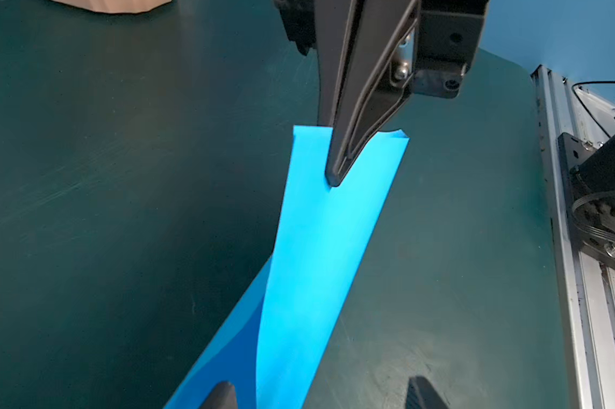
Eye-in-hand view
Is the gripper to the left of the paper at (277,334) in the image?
no
